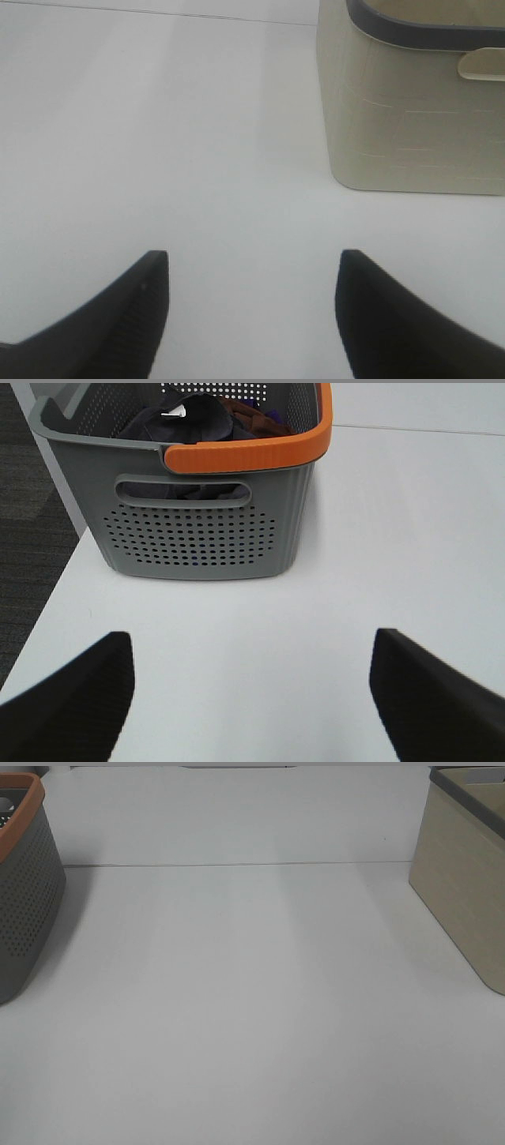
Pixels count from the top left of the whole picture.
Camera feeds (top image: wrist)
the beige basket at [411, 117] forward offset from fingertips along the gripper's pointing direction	25.4 cm
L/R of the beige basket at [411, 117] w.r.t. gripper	right
